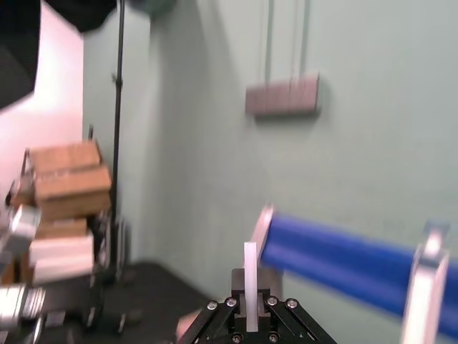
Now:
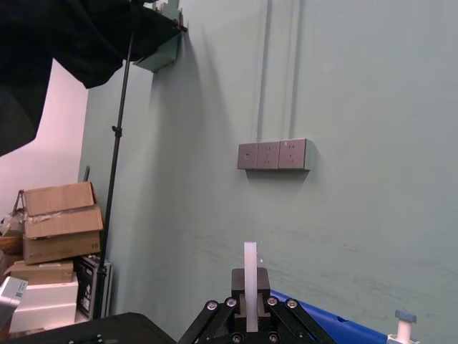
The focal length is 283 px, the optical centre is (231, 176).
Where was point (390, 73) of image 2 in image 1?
out of view
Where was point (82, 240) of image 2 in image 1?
[92, 197]
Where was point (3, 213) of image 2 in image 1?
[13, 175]
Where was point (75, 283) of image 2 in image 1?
[90, 237]
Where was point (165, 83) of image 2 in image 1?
[164, 29]
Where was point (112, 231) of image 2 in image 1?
[121, 188]
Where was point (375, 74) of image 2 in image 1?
out of view
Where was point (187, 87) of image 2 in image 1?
[188, 31]
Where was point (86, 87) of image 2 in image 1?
[81, 31]
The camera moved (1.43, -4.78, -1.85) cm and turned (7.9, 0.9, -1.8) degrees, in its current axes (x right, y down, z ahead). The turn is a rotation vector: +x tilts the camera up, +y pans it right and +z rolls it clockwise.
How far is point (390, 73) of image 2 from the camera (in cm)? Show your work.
In image 1: out of view, so can't triangulate
Depth by eye ≈ 66.8 cm
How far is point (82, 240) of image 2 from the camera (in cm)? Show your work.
In image 1: (92, 197)
Lens distortion: small
Without the rotation = (92, 197) rotated by (-7.9, -0.9, 1.8) degrees = (82, 233)
Disparity in y = 233 - 240 = -7 px, too small to triangulate
Depth by eye ≈ 169.6 cm
